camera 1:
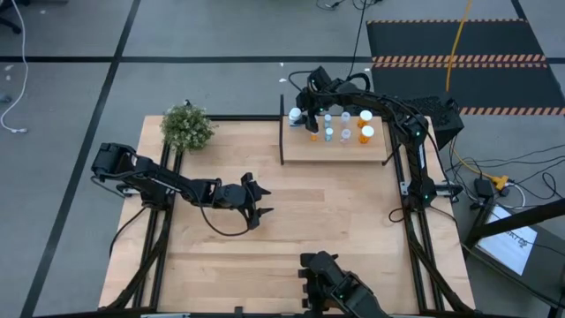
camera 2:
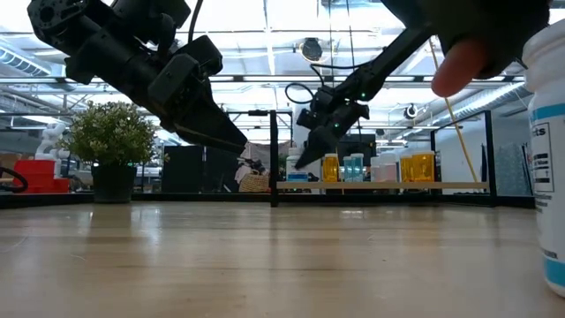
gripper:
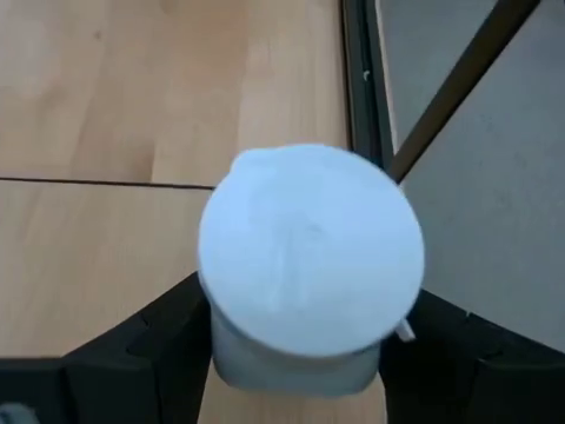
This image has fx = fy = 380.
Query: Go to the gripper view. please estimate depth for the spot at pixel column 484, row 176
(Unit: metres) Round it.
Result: roughly 1.20 m
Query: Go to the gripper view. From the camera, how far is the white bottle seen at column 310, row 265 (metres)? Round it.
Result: roughly 0.07 m
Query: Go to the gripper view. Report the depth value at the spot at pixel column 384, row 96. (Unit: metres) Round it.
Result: roughly 0.22 m
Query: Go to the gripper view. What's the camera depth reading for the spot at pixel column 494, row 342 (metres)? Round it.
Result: roughly 0.07 m
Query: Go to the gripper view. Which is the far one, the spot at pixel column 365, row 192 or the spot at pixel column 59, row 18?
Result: the spot at pixel column 59, row 18
